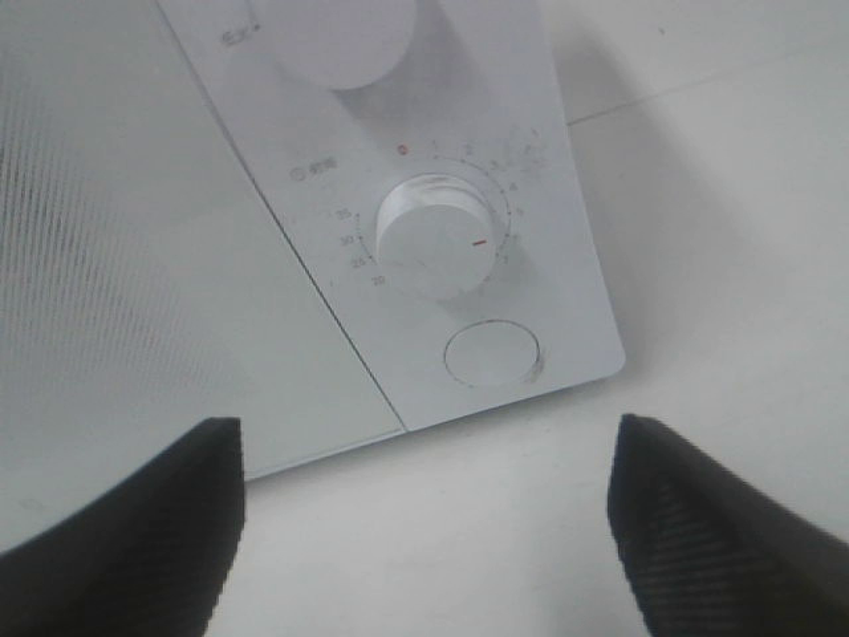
[INFO] width of the round button @ (494,352) in scene: 3.5 centimetres
